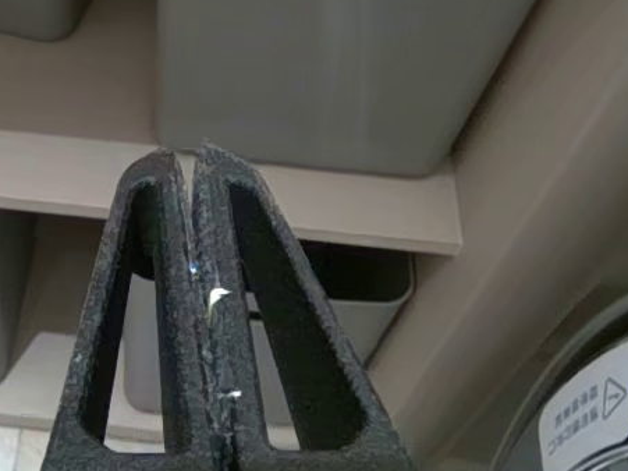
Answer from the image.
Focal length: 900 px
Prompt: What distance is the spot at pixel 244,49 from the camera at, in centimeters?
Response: 62.0

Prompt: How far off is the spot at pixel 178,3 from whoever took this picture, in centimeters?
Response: 58.5

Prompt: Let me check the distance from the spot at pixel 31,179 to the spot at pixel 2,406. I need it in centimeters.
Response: 41.4

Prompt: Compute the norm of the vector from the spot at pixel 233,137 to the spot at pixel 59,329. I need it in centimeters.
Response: 46.5

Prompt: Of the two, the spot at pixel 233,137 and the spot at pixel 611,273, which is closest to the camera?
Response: spot at pixel 611,273

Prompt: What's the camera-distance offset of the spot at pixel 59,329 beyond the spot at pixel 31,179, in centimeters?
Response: 36.8

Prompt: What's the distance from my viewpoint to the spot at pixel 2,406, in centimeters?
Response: 99.6

